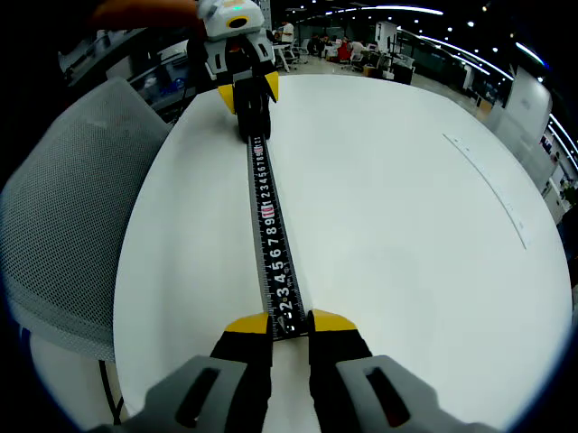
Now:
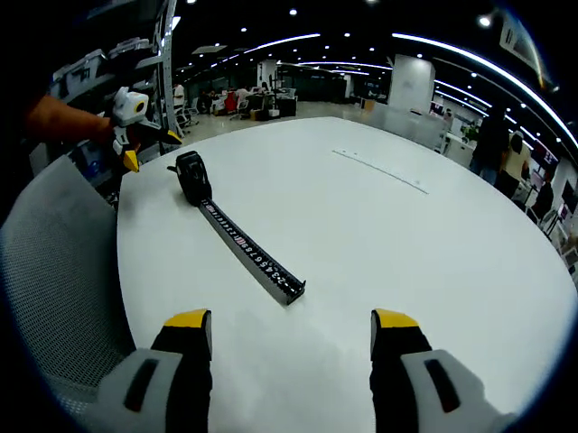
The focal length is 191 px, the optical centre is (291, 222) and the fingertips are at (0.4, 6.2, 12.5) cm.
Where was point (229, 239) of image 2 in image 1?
[254, 203]
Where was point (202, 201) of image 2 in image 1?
[254, 139]
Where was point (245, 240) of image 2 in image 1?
[272, 212]
